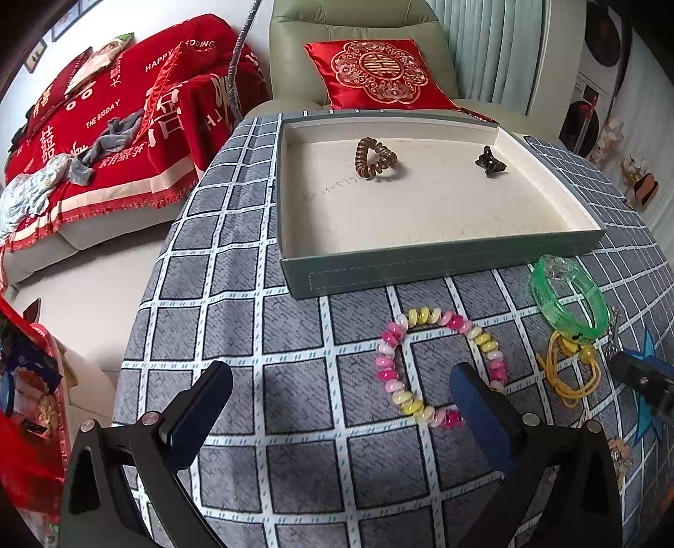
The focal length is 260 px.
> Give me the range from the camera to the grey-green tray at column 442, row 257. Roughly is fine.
About 135mm
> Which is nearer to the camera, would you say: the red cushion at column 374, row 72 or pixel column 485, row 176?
Pixel column 485, row 176
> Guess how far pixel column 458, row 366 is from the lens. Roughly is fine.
About 101mm
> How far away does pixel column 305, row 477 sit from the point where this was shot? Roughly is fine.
About 96mm
